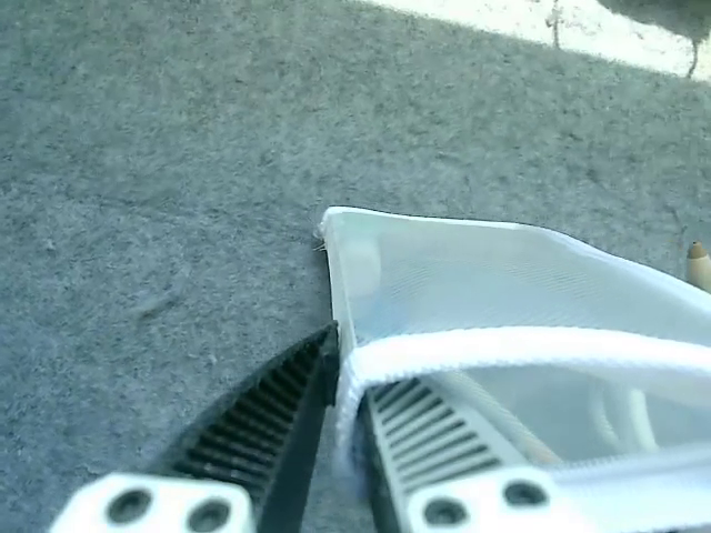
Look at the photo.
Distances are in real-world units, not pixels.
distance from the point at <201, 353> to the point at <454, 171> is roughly 0.191 metres
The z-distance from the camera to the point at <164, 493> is 0.074 metres.
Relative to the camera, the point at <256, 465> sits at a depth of 0.088 metres.
